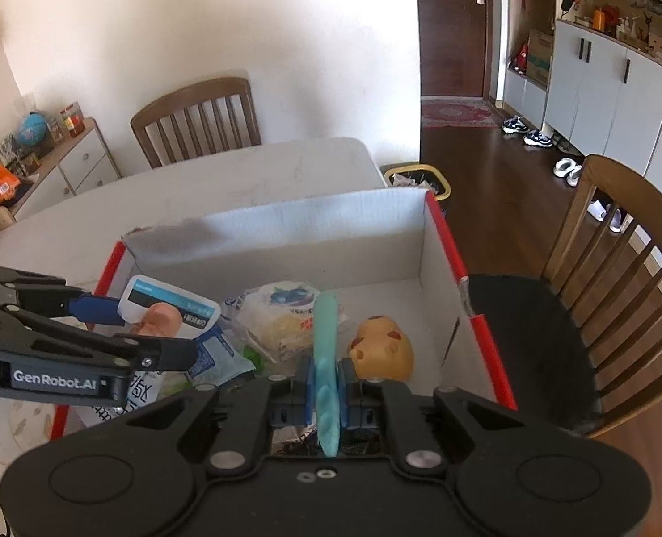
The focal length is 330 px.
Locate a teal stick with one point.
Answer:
(324, 339)

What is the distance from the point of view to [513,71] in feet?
6.60

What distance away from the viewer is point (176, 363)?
0.16m

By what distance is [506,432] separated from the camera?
6.0cm

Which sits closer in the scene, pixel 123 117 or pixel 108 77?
pixel 108 77

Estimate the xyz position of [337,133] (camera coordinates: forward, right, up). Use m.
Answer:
(1.217, 0.027, 0.522)

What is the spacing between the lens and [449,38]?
84.50 inches

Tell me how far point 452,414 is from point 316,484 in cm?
4.0

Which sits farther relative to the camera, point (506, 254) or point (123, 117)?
point (506, 254)

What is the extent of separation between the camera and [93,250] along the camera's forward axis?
1.464 feet

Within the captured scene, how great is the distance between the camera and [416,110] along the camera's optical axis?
1.15 meters

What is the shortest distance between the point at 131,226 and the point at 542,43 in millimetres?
2537

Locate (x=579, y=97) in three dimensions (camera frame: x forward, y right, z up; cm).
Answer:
(139.0, 149.7, 105.7)

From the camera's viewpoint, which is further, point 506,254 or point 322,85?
point 506,254

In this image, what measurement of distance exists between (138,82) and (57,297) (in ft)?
4.00

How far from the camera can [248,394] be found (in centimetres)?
8.5

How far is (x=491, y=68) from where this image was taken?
2254mm

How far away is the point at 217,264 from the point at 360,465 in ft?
0.88
